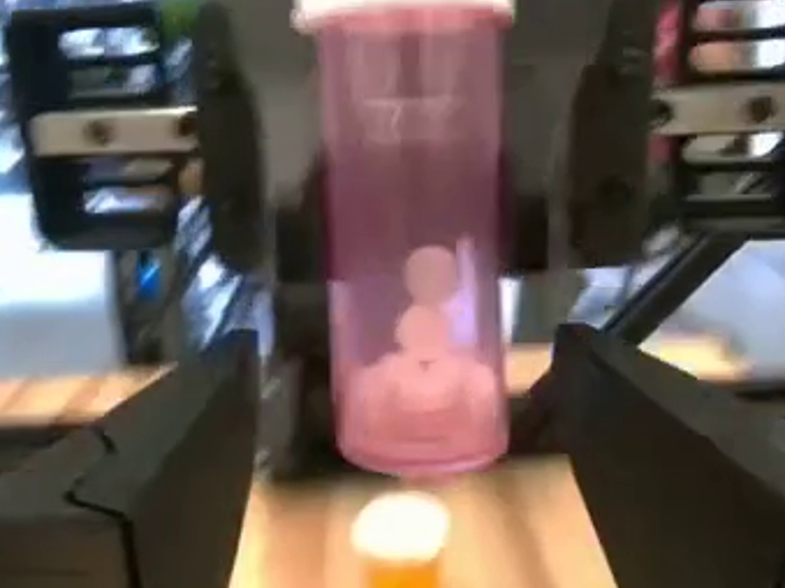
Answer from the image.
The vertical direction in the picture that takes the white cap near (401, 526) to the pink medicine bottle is up.
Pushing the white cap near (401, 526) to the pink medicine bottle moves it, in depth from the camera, closer
